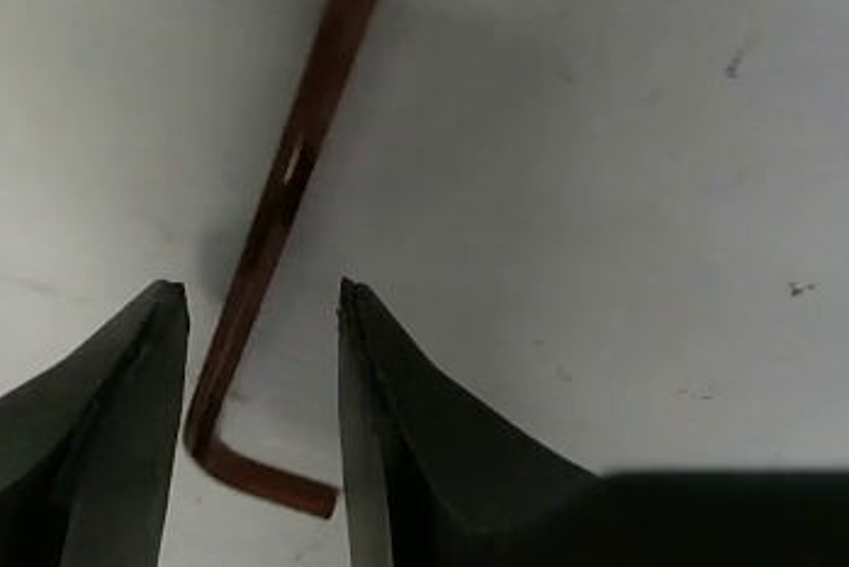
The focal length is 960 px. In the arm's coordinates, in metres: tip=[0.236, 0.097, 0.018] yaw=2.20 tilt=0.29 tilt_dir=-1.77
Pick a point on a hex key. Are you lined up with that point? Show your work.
Hex key: pixel (312, 125)
Going straight down, the gripper lands at: (274, 260)
Gap right in the image ≈ 0.006 m
Gap up in the image ≈ 0.028 m
Image right, in the arm's axes = (cos(yaw), sin(yaw)) = (cos(2.20), sin(2.20)) = (-0.589, 0.808)
Image up, in the arm's axes = (-sin(yaw), cos(yaw)) = (-0.808, -0.589)
Move = gap right × image right + gap up × image up = 0.006 × (-0.589, 0.808) + 0.028 × (-0.808, -0.589) = (-0.026, -0.012) m
New position = tip + move = (0.236, 0.097) + (-0.026, -0.012) = (0.210, 0.085) m
Length of the move = √((-0.026)² + (-0.012)²) = 0.029 m
Lined up (within 0.02 m)? 0.029 ≥ 0.02, so no
